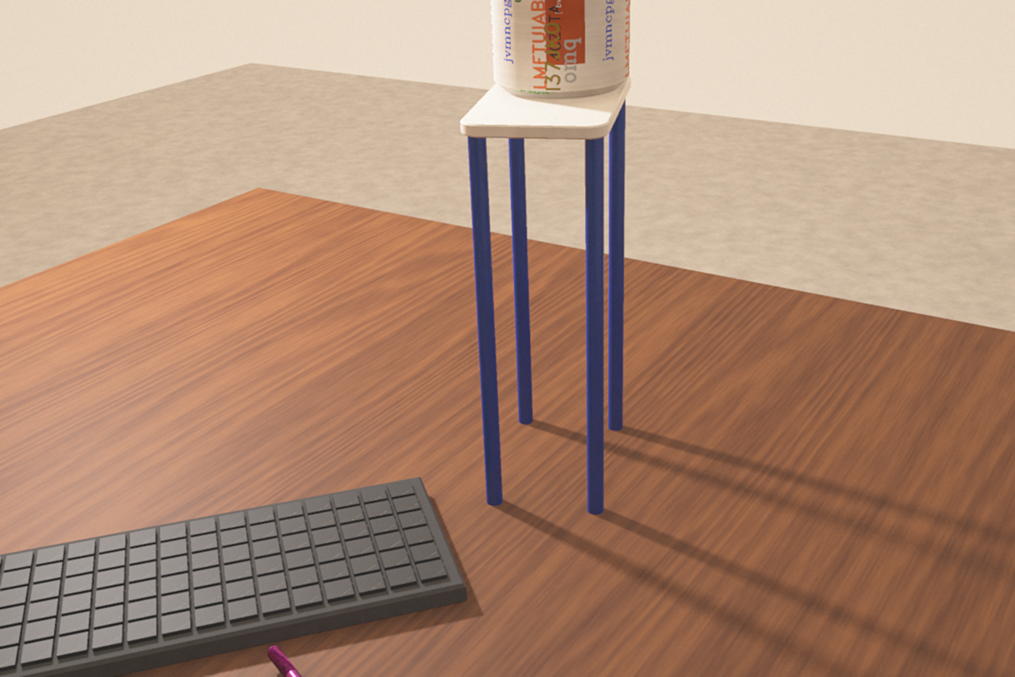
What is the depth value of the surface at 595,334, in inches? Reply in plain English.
The distance between the camera and the surface at 595,334 comes out to 28in.
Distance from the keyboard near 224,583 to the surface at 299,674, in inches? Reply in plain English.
The vector from the surface at 299,674 to the keyboard near 224,583 has a length of 4in.
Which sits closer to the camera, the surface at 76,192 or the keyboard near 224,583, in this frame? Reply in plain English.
Depth-wise, of the surface at 76,192 and the keyboard near 224,583, the nearer is the keyboard near 224,583.
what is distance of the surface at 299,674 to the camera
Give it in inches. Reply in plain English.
Seen from the camera, the surface at 299,674 lies at a depth of 24in.
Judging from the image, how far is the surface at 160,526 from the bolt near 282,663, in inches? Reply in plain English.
Measured in 3D, the distance from the surface at 160,526 to the bolt near 282,663 is 7in.
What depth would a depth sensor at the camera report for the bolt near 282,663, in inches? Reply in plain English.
The distance between the camera and the bolt near 282,663 comes out to 24in.
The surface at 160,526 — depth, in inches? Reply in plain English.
The surface at 160,526 has a depth from the camera of 29in.
